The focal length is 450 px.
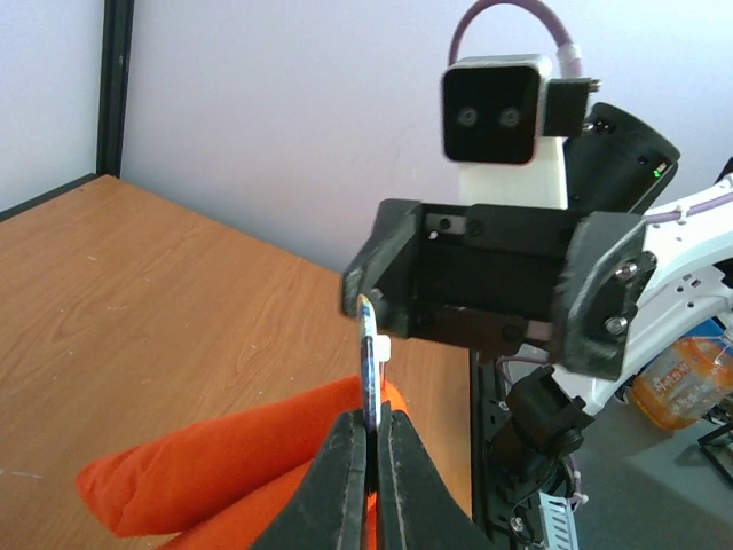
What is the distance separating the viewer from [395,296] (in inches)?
8.22

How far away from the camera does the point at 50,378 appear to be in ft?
1.495

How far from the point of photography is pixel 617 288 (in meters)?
0.166

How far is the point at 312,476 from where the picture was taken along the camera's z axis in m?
0.067

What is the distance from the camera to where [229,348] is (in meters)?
0.574

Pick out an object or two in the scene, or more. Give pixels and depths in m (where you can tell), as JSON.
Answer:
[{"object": "garment", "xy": [219, 474]}, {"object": "brooch", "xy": [369, 356], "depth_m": 0.090}]

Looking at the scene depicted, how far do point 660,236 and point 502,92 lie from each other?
0.243 meters

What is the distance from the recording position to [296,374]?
58.1 centimetres

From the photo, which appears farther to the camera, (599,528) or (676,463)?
(676,463)

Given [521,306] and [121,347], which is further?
[121,347]

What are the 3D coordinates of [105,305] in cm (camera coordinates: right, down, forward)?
(-32.1, 3.6, 55.6)

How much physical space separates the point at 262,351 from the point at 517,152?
0.469 meters

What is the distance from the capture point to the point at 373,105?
2.278 feet

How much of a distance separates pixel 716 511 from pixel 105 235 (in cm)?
98.7

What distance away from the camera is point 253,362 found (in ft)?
1.873

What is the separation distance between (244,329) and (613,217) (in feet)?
1.716

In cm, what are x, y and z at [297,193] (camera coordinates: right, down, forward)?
(-11.5, -14.6, 78.7)

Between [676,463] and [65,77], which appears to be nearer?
[65,77]
